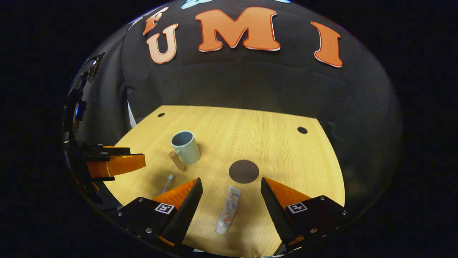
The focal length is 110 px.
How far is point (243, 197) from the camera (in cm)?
22.1
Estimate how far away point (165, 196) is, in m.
0.086
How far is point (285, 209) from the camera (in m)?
0.066
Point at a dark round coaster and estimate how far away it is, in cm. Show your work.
Position in the image: (243, 171)
Edge pixels: (228, 171), (259, 171)
Span in the image = 259 - 228 = 31 px
Real span: about 8.0 cm
Depth = focal length * real span / span in the image = 110 * 8.0 / 31 = 28.4 cm
